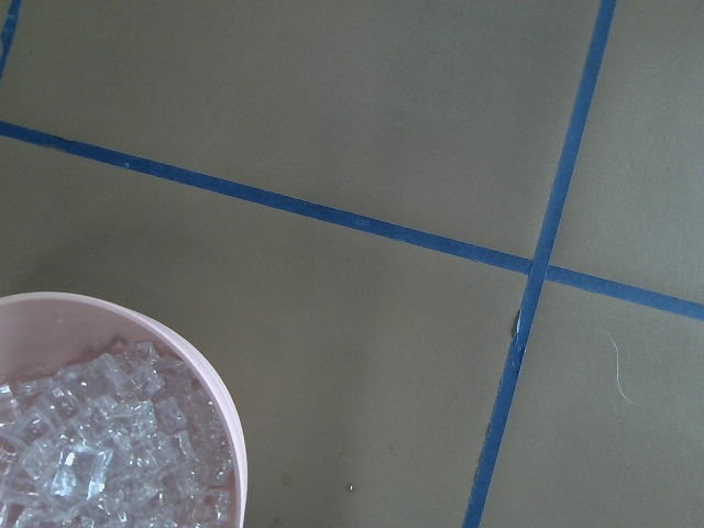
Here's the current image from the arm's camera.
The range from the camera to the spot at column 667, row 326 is 33 centimetres.
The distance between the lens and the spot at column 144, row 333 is 32 centimetres.
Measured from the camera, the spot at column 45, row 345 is 32 centimetres away.
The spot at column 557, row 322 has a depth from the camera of 34 centimetres.
